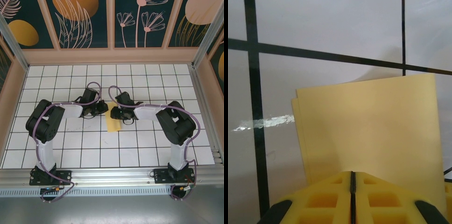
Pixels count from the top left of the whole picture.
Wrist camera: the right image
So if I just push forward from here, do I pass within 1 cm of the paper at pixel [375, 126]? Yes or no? no
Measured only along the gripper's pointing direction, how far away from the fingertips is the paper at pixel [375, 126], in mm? 28 mm
